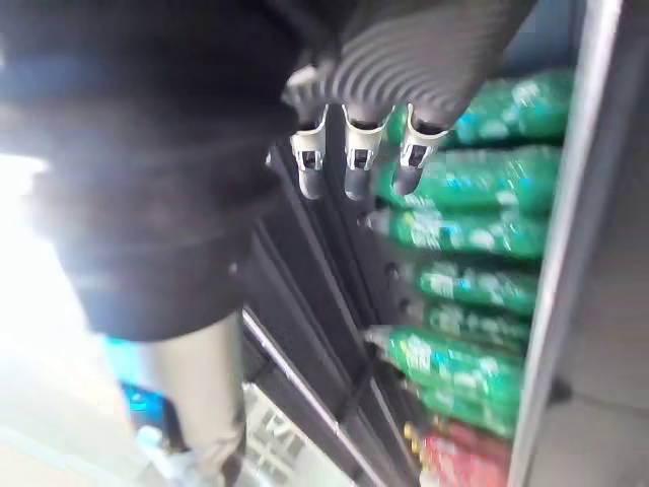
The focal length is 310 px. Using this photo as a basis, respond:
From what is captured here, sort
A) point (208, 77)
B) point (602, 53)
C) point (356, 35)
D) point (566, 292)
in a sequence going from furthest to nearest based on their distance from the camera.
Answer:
point (566, 292) → point (602, 53) → point (356, 35) → point (208, 77)

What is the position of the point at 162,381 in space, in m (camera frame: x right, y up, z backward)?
(-0.031, -0.026, -0.061)

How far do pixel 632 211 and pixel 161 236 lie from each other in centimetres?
23.1

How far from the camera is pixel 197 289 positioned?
5.9cm

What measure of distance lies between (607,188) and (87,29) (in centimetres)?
20.5

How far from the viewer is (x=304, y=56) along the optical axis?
6.4 cm

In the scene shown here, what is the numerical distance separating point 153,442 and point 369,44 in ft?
0.341

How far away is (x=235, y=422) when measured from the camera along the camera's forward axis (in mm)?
74

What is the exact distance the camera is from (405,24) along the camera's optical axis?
6.7 cm

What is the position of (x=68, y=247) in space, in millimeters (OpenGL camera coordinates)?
(-39, 1, -48)

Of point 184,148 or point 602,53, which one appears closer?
point 184,148

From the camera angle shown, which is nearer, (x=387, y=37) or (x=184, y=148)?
(x=184, y=148)

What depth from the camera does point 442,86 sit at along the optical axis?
8.2 centimetres

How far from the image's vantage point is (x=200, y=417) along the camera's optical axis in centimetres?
6.8

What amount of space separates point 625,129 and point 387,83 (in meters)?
0.136

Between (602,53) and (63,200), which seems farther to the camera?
(602,53)

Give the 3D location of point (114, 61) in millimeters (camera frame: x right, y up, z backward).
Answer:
(-28, 27, -43)

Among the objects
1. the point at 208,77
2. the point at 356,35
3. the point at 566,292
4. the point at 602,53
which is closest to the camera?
the point at 208,77

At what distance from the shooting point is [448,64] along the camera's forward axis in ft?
0.247

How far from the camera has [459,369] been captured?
0.363 m

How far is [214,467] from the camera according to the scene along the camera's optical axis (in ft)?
0.235

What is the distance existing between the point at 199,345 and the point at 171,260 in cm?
1.9

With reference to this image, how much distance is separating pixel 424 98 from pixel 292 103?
0.123 feet
